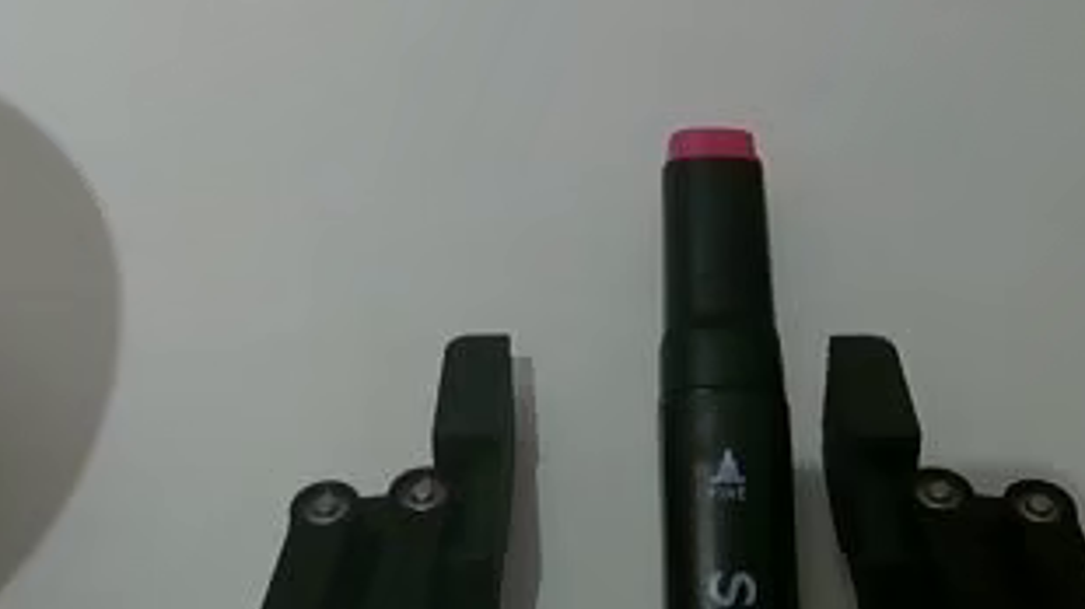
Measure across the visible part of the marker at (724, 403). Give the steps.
Real size ~ 1.4 cm
Edge pixels: (662, 406), (784, 402)
Size in pixels = sqrt((784 - 662)**2 + (406 - 402)**2) = 122 px
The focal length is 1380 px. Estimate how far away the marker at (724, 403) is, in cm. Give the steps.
Distance from the camera = focal length * real size / size in pixels = 1380 * 1.4 / 122 = 15.8 cm
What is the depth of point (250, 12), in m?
0.20
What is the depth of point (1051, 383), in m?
0.17
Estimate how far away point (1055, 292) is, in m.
0.18
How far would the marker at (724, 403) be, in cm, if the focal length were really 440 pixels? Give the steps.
Distance from the camera = focal length * real size / size in pixels = 440 * 1.4 / 122 = 5.0 cm
